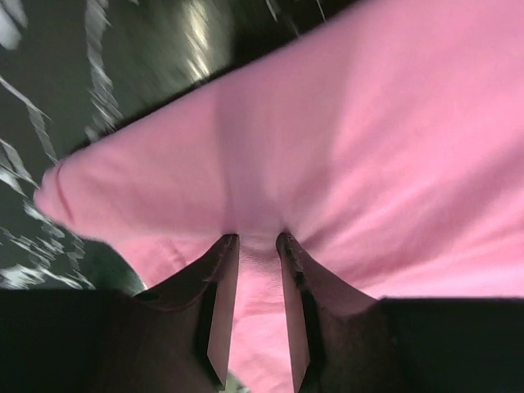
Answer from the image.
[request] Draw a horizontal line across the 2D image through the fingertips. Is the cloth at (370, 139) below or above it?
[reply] above
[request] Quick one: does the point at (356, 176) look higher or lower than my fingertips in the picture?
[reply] higher
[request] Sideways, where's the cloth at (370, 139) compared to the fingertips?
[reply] right by 4.1 cm
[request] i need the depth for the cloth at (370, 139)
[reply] 11.7 cm
